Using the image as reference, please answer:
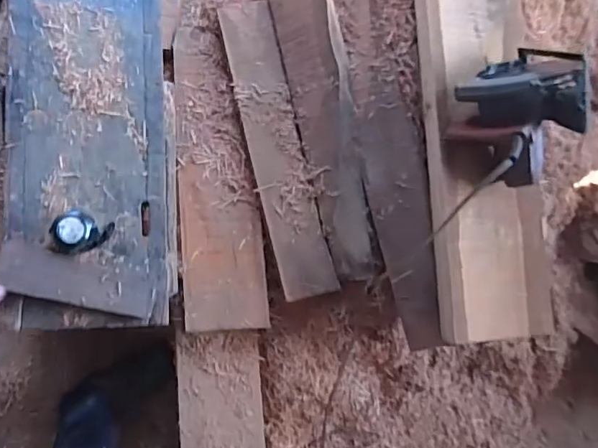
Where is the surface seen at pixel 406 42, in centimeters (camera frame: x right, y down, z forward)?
(22.2, -39.2, 114.6)

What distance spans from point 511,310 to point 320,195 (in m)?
0.445

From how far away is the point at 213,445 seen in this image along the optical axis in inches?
41.31

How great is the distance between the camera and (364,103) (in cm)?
113.5

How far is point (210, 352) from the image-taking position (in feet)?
3.517

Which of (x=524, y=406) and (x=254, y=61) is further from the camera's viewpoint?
(x=524, y=406)

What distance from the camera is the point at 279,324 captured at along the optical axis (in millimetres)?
1136

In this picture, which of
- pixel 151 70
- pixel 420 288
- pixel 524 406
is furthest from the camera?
pixel 524 406

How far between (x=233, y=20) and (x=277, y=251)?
532 mm

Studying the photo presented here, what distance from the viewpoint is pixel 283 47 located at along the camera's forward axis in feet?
3.789

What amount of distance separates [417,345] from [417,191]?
319mm

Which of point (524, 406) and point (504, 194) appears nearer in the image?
point (504, 194)

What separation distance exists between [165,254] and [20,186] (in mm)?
260

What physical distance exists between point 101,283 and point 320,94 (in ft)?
2.081

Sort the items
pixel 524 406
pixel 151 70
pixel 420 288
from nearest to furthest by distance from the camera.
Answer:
pixel 151 70
pixel 420 288
pixel 524 406

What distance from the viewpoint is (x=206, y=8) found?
121.2 centimetres

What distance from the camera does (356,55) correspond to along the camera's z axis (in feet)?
3.753

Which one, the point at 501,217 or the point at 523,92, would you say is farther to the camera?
the point at 501,217

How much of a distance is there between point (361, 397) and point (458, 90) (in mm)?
713

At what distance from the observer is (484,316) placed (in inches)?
41.25

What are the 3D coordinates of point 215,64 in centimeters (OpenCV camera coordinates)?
(-20.1, -37.5, 116.7)

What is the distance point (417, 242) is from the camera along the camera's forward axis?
1.090m

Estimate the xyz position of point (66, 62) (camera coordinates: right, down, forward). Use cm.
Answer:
(-39.5, -27.6, 80.2)
